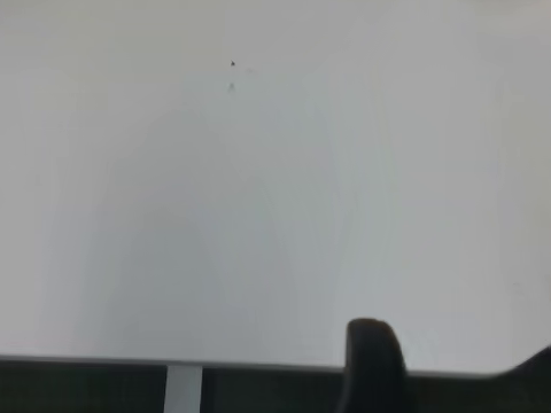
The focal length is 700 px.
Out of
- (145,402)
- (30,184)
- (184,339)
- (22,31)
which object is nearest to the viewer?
(184,339)

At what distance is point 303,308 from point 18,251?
0.209 m

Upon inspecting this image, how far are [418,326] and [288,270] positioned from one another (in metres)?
0.098

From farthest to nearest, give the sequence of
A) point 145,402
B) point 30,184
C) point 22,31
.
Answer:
point 145,402 > point 22,31 > point 30,184

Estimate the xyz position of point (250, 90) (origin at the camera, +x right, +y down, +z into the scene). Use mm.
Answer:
(-20, -94, 564)

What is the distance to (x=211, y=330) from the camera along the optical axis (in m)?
0.487

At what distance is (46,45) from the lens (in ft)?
1.893

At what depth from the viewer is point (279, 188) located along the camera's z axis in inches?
20.85

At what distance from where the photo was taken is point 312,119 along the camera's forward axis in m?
0.554

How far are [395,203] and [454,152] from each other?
6.5cm

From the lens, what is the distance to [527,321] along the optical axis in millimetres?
494

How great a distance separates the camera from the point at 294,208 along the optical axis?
20.61 inches

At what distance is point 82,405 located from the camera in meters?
1.418

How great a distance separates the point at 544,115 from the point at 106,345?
1.232 feet

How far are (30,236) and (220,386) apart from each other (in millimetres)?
995

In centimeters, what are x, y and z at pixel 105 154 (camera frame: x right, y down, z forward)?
(-13.1, -4.0, 53.9)

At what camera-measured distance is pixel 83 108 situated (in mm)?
554

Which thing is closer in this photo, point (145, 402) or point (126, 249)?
point (126, 249)

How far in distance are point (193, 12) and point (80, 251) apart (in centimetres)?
22.6

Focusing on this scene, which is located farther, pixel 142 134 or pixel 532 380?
pixel 532 380

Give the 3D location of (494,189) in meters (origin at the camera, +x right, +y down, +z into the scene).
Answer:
(0.164, -0.012, 0.533)

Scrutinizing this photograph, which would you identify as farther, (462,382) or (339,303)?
(462,382)

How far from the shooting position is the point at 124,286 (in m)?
0.498
